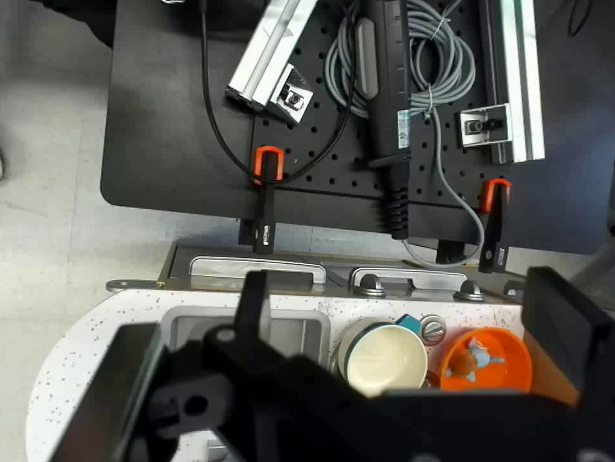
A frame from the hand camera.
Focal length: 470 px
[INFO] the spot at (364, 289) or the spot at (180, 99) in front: the spot at (180, 99)
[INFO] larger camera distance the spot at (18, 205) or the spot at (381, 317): the spot at (18, 205)
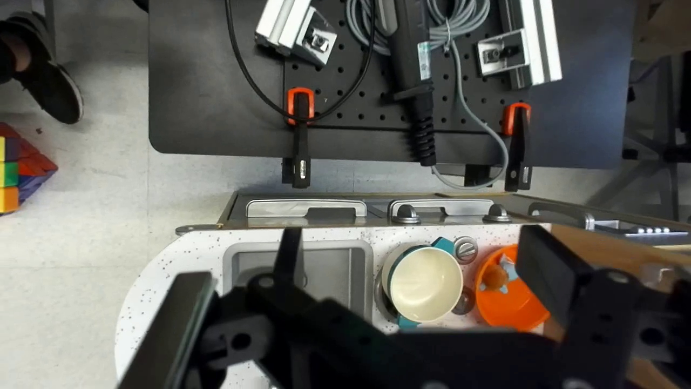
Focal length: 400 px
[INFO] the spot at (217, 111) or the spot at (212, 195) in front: the spot at (217, 111)
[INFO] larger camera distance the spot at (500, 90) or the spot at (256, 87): the spot at (500, 90)
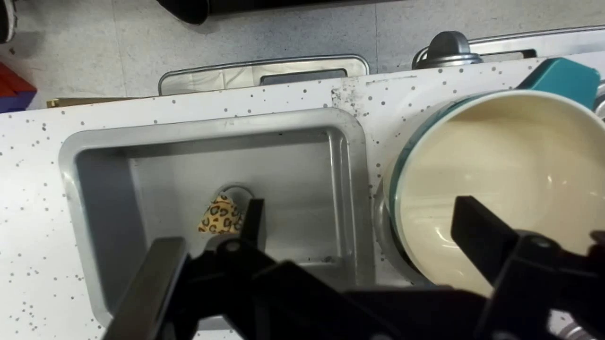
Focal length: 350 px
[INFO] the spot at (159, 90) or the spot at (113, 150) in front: the spot at (113, 150)
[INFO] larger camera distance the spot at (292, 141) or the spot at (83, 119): the spot at (292, 141)
